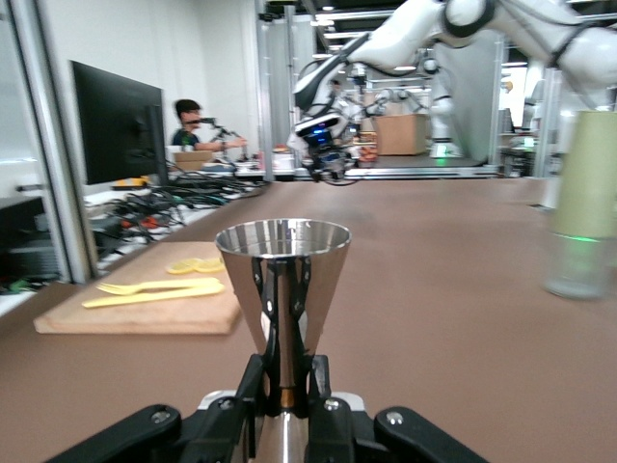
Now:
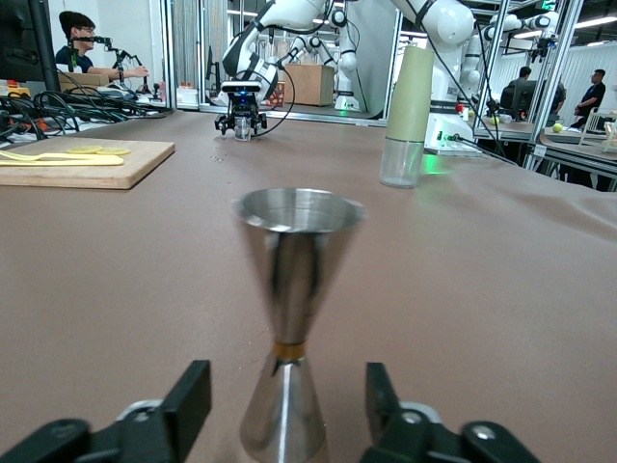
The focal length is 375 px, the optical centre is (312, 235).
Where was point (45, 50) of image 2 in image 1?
[158, 147]
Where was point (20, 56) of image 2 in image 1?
[138, 155]
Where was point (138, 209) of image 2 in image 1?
hidden
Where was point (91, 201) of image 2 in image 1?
[185, 363]
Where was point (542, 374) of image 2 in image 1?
out of view
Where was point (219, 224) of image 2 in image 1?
hidden
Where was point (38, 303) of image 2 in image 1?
out of view
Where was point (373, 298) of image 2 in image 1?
out of view
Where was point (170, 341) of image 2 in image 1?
out of view
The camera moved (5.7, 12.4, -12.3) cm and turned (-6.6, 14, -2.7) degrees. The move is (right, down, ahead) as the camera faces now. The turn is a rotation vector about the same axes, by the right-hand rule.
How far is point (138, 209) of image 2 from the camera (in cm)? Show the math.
In image 1: hidden, so can't triangulate
Depth by eye ≈ 45.6 cm
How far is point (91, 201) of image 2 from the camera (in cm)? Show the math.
In image 1: (185, 363)
Lens distortion: small
Corrected for the turn = (185, 363) rotated by (6.6, -14, 2.7) degrees = (72, 320)
Shift in y = 320 − 201 = 119 px
Pixels from centre = 320 − 235 = 85 px
Depth = (focal length × move down − pixels from centre × move ahead) / shift = (375 × 12.4 − 85 × (-12.3)) / 119 = (4650 − (-1045.5)) / 119 = 5695.5 / 119 = 47.9 cm
